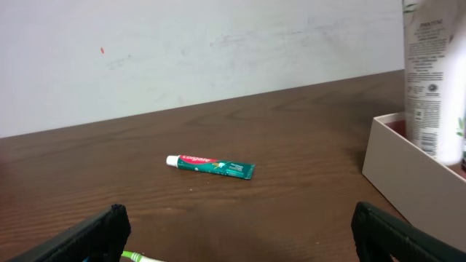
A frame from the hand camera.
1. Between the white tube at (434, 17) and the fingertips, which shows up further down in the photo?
the fingertips
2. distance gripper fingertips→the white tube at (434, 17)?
24.9 centimeters
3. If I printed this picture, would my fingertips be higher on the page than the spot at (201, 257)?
yes
